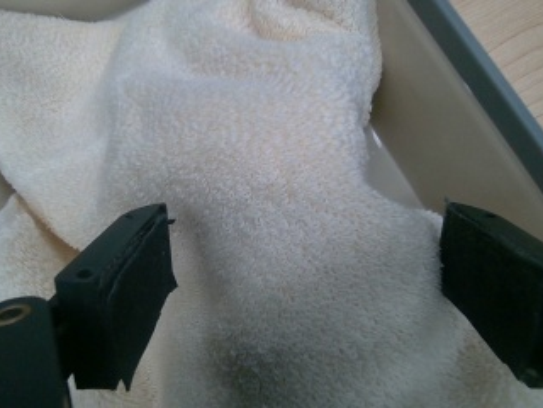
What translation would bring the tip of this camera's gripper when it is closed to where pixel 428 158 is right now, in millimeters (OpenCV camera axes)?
(68, -29, 65)

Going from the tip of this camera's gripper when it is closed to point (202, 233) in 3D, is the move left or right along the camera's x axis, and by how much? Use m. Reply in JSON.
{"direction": "left", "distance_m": 0.026}

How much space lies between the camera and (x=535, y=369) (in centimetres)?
6.7

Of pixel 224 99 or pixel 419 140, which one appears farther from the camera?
pixel 419 140

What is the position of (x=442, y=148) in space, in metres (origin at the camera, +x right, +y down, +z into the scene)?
(0.076, -0.025, 0.165)

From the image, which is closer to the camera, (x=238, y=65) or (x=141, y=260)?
(x=141, y=260)

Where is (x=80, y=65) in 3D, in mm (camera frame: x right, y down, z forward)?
(-101, -73, 192)

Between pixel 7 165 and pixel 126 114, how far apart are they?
0.061 m

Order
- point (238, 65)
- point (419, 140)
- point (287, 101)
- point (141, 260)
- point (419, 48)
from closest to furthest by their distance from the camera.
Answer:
1. point (141, 260)
2. point (287, 101)
3. point (238, 65)
4. point (419, 48)
5. point (419, 140)

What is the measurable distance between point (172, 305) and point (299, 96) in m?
0.066

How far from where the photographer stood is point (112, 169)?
0.378 ft

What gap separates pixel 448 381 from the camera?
0.256 ft

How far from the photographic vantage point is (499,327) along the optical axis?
0.240 ft

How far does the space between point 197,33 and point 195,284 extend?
0.331 ft

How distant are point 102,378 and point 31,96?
0.155 meters

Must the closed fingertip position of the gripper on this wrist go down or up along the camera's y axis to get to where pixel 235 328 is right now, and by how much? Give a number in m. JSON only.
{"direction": "down", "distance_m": 0.024}

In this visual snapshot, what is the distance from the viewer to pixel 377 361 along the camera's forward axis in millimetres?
84

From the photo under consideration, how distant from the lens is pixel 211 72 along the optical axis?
131mm

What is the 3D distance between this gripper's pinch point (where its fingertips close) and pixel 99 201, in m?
0.064

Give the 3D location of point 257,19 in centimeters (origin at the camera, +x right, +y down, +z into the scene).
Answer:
(-0.6, -7.0, 14.0)

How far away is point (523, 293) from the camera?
0.222ft

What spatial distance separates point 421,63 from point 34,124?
16.8 centimetres

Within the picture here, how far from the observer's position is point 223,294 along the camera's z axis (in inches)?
3.84

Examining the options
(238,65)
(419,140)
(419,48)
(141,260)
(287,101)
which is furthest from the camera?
(419,140)

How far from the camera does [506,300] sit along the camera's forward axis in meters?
0.071

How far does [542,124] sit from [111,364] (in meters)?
0.254

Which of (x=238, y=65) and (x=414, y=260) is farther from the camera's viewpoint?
(x=238, y=65)
